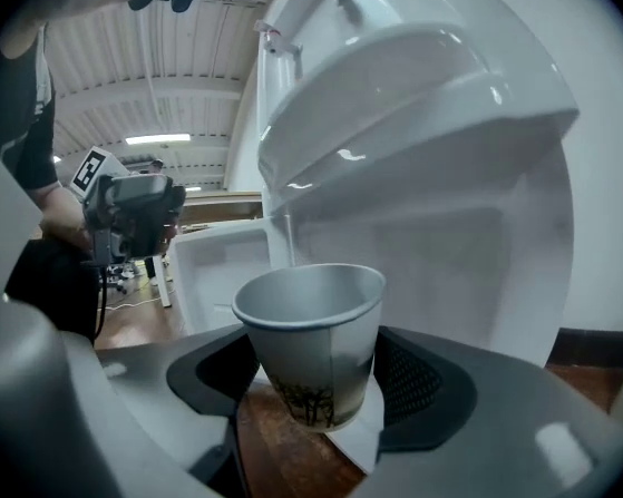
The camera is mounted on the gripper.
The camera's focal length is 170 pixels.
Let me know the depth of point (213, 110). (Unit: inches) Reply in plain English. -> Point (213, 110) is at a depth of 90.6 inches.
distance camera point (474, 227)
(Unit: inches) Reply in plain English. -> The estimated depth of point (474, 227) from the camera is 7.0 inches.
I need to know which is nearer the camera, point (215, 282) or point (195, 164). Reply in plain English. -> Comparing point (215, 282) and point (195, 164), the smaller distance from the camera belongs to point (215, 282).
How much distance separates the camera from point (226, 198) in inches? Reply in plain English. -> The distance between the lens and point (226, 198) is 45.6 inches.
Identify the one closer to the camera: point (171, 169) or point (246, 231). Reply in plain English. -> The nearer to the camera, of point (171, 169) and point (246, 231), is point (246, 231).
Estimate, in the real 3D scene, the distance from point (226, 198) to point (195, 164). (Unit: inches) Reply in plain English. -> The segment joining point (226, 198) and point (195, 164) has a length of 157.8 inches.
